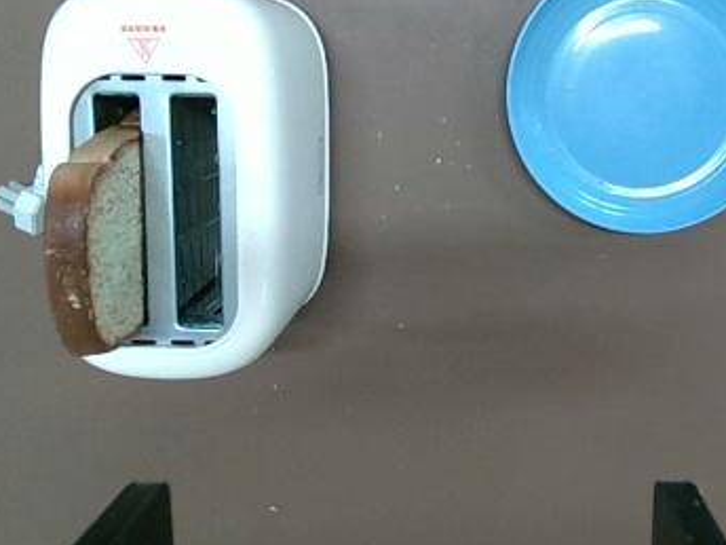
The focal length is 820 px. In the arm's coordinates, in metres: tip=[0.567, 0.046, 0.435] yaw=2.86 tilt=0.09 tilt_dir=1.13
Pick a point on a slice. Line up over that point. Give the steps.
Slice: at (96, 222)
Spot straight below the gripper: (461, 171)
Gap right in the image ≈ -0.166 m
Gap up in the image ≈ 0.013 m (measured parallel to the ground, though from here the point appears below the landing spot)
Image right, in the arm's axes = (cos(yaw), sin(yaw)) = (cos(2.86), sin(2.86)) = (-0.961, 0.278)
Image up, in the arm's axes = (-sin(yaw), cos(yaw)) = (-0.278, -0.961)
Move = gap right * image right + gap up * image up = -0.166 * (-0.961, 0.278) + 0.013 * (-0.278, -0.961) = (0.156, -0.059) m
Target = tip + move = (0.567, 0.046) + (0.156, -0.059) = (0.723, -0.013) m
Length of the move = sqrt(0.156^2 + (-0.059)^2) = 0.167 m
Already lined up (within 0.02 m)? 0.167 >= 0.02, so no
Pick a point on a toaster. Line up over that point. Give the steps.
Toaster: at (218, 66)
Spot straight below the gripper: (461, 171)
Gap right in the image ≈ -0.123 m
Gap up in the image ≈ 0.083 m
Image right, in the arm's axes = (cos(yaw), sin(yaw)) = (cos(2.86), sin(2.86)) = (-0.961, 0.278)
Image up, in the arm's axes = (-sin(yaw), cos(yaw)) = (-0.278, -0.961)
Move = gap right * image right + gap up * image up = -0.123 * (-0.961, 0.278) + 0.083 * (-0.278, -0.961) = (0.095, -0.114) m
Target = tip + move = (0.567, 0.046) + (0.095, -0.114) = (0.662, -0.068) m
Length of the move = sqrt(0.095^2 + (-0.114)^2) = 0.148 m
Already lined up (within 0.02 m)? 0.148 >= 0.02, so no
